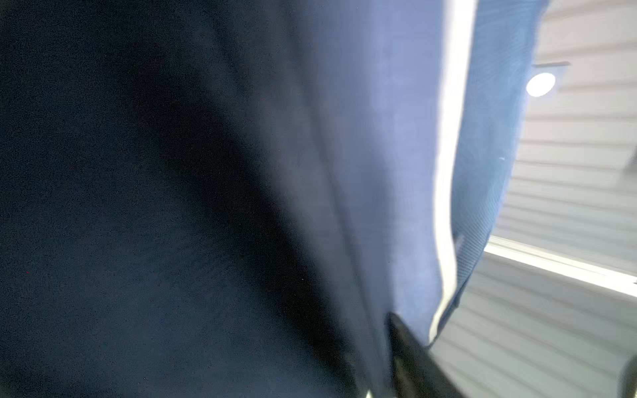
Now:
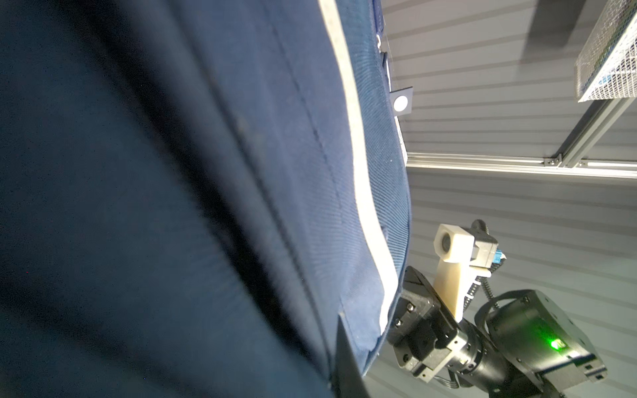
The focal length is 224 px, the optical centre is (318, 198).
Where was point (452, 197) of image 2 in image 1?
[510, 293]
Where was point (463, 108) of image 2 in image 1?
[539, 202]
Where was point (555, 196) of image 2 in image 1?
out of view
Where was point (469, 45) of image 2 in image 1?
[561, 144]
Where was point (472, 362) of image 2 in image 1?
out of view
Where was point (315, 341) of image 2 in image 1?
moved
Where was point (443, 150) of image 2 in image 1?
[503, 237]
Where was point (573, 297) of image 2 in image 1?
out of view
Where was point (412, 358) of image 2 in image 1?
out of view
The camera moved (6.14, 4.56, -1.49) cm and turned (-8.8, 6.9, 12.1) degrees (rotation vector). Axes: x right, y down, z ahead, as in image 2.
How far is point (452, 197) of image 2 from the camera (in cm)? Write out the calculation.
Same point in image 1: (510, 293)
Lens distortion: small
Without the rotation = (510, 293) rotated by (8.8, -6.9, -12.1) degrees = (472, 215)
Disparity in x = 472 - 452 = 20 px
Pixels from centre = 472 - 318 = 154 px
Depth = (focal length * move right - pixels from centre * move ahead) / disparity = (224 * 6.14 - 154 * (-1.49)) / 20 = (1375.36 - (-229.46)) / 20 = 1604.82 / 20 = 80.2 cm
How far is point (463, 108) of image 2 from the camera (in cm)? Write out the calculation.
Same point in image 1: (539, 202)
Lens distortion: small
Without the rotation = (539, 202) rotated by (8.8, -6.9, -12.1) degrees = (489, 129)
Disparity in x = 489 - 463 = 26 px
Pixels from centre = 489 - 318 = 171 px
Depth = (focal length * move right - pixels from centre * move ahead) / disparity = (224 * 6.14 - 171 * (-1.49)) / 26 = (1375.36 - (-254.79)) / 26 = 1630.15 / 26 = 62.7 cm
